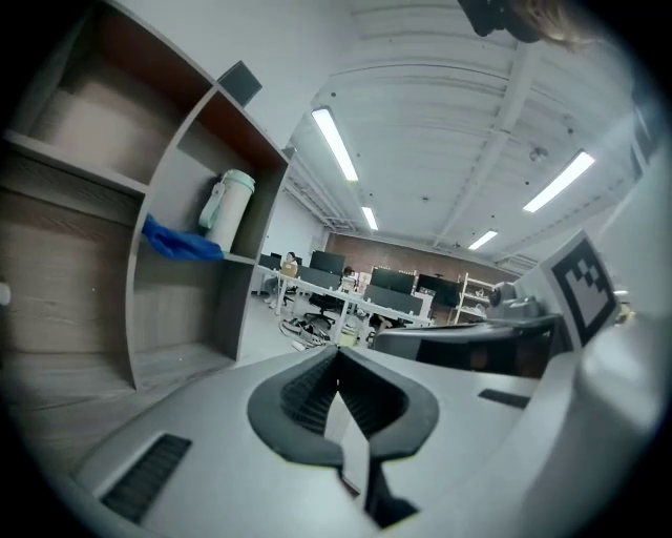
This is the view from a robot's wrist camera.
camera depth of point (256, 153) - 33.1 cm.
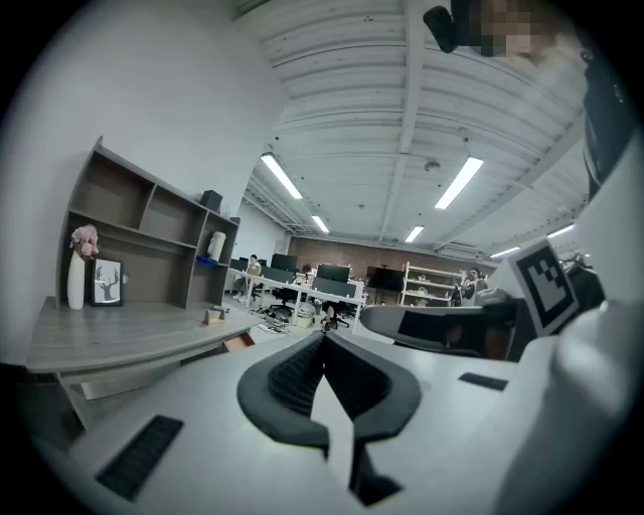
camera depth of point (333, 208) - 393.0 cm.
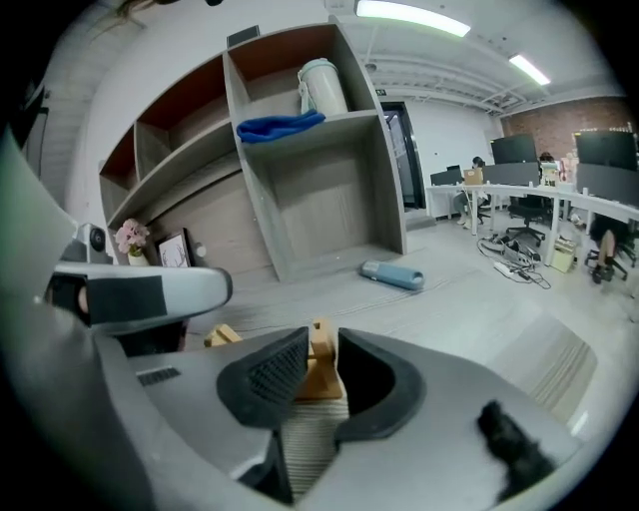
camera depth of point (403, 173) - 287.7 cm.
